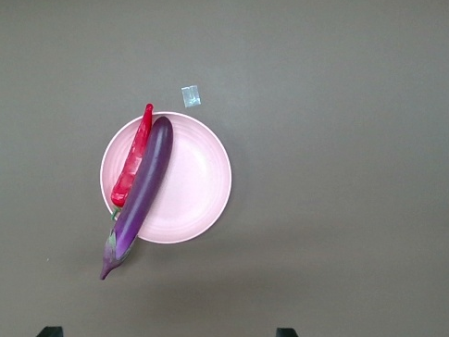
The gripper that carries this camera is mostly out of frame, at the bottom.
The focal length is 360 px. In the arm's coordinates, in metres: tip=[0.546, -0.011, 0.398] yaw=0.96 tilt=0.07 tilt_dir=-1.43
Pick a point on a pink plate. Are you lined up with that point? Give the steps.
Pink plate: at (192, 200)
Going straight down, the gripper lands at: (199, 206)
Gap right in the picture ≈ -0.013 m
Gap up in the picture ≈ 0.009 m
Picture right, in the arm's axes = (cos(yaw), sin(yaw)) = (cos(0.96), sin(0.96)) = (0.574, 0.819)
Picture up, in the arm's axes = (-sin(yaw), cos(yaw)) = (-0.819, 0.574)
Move = gap right · picture right + gap up · picture up = -0.013 · (0.574, 0.819) + 0.009 · (-0.819, 0.574) = (-0.015, -0.005) m
Goal = tip + move = (0.546, -0.011) + (-0.015, -0.005) = (0.531, -0.016) m
Distance to move = √((-0.015)² + (-0.005)²) = 0.016 m
Lined up (within 0.02 m)? 0.016 < 0.02, so yes
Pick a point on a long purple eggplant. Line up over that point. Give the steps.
Long purple eggplant: at (156, 156)
Going straight down, the gripper lands at: (199, 206)
Gap right in the picture ≈ -0.059 m
Gap up in the picture ≈ 0.077 m
Picture right, in the arm's axes = (cos(yaw), sin(yaw)) = (cos(0.96), sin(0.96)) = (0.574, 0.819)
Picture up, in the arm's axes = (-sin(yaw), cos(yaw)) = (-0.819, 0.574)
Move = gap right · picture right + gap up · picture up = -0.059 · (0.574, 0.819) + 0.077 · (-0.819, 0.574) = (-0.097, -0.004) m
Goal = tip + move = (0.546, -0.011) + (-0.097, -0.004) = (0.449, -0.015) m
Distance to move = √((-0.097)² + (-0.004)²) = 0.097 m
Already lined up (within 0.02 m)? 0.097 ≥ 0.02, so no
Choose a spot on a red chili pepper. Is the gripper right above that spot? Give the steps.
Red chili pepper: at (123, 184)
Going straight down, the gripper lands at: (199, 206)
Gap right in the picture ≈ -0.113 m
Gap up in the picture ≈ 0.037 m
Picture right, in the arm's axes = (cos(yaw), sin(yaw)) = (cos(0.96), sin(0.96)) = (0.574, 0.819)
Picture up, in the arm's axes = (-sin(yaw), cos(yaw)) = (-0.819, 0.574)
Move = gap right · picture right + gap up · picture up = -0.113 · (0.574, 0.819) + 0.037 · (-0.819, 0.574) = (-0.095, -0.071) m
Goal = tip + move = (0.546, -0.011) + (-0.095, -0.071) = (0.451, -0.082) m
Distance to move = √((-0.095)² + (-0.071)²) = 0.119 m
Lined up (within 0.02 m)? 0.119 ≥ 0.02, so no
